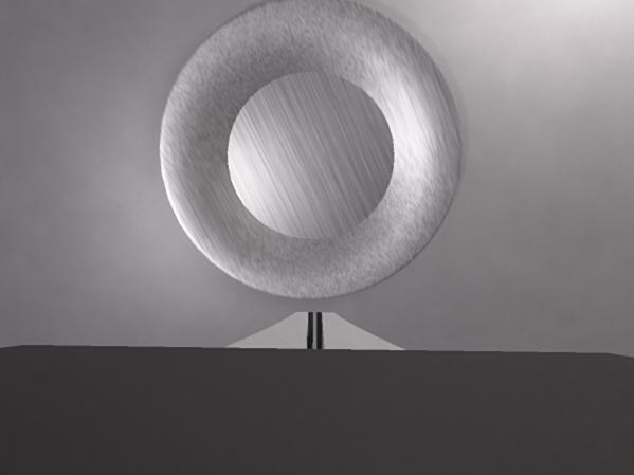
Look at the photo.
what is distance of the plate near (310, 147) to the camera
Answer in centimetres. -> About 36.3 cm.
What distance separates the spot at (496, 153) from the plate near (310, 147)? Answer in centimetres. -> They're about 15.1 cm apart.
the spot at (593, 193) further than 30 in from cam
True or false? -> false
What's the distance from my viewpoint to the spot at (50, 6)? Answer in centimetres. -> Roughly 33.5 cm.
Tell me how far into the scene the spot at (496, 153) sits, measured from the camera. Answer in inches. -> Around 14.5 in.
